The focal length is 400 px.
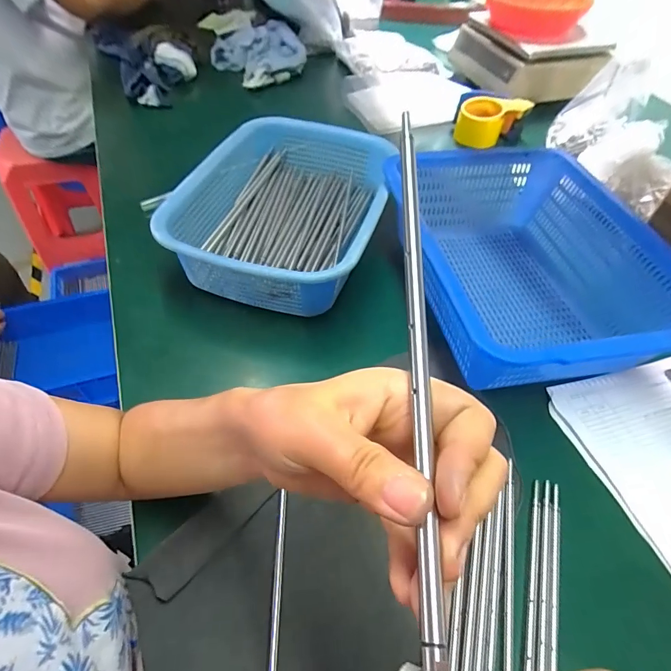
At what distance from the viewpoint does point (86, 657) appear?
192 millimetres

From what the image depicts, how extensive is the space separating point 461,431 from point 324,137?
588 millimetres

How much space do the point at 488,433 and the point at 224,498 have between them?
275 mm

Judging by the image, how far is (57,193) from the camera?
1.394m

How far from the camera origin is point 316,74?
3.133 feet

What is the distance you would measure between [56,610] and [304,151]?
2.043ft

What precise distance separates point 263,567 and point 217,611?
4.6cm

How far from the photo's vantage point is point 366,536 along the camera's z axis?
1.086 ft

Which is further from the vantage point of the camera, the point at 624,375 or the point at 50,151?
the point at 50,151

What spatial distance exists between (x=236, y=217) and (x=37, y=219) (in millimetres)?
956

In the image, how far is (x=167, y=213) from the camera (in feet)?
1.521

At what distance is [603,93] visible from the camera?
2.341ft

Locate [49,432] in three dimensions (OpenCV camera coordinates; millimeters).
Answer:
(-174, 60, 232)

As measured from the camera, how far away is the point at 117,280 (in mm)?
498

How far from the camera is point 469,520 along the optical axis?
133mm

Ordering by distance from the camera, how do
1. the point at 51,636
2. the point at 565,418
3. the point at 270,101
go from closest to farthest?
the point at 51,636 < the point at 565,418 < the point at 270,101

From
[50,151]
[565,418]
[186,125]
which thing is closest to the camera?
[565,418]

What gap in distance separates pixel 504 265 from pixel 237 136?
0.418m

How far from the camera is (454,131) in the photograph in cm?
82.4

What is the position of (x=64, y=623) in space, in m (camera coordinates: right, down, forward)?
(-0.140, 0.148, 0.187)

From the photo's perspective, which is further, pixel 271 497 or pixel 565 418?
pixel 565 418

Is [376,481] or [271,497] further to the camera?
[271,497]

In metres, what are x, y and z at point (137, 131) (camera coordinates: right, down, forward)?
(-0.398, -0.403, 0.826)
